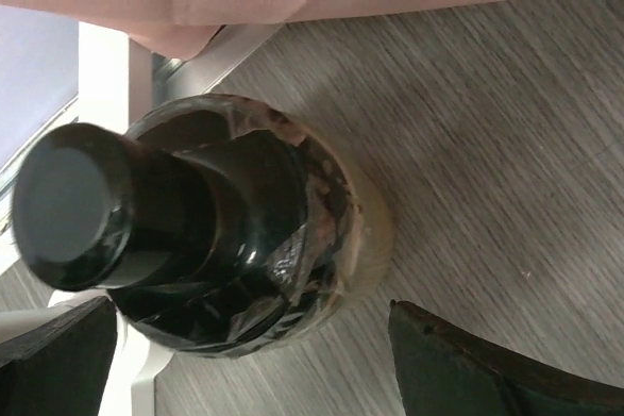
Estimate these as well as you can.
Could you work out how far sideways the hand must move to line up with the pink cloth @ x=172, y=26, in metres? left 0.034
How far in front of the tool tip does the pink cloth @ x=172, y=26 sit along the gripper's pointing direction, ignoring sideways offset, in metres? Number only. 0.118
How long is a straight line from the fingertips to the dark bottle @ x=206, y=213, in metres? Number only. 0.077
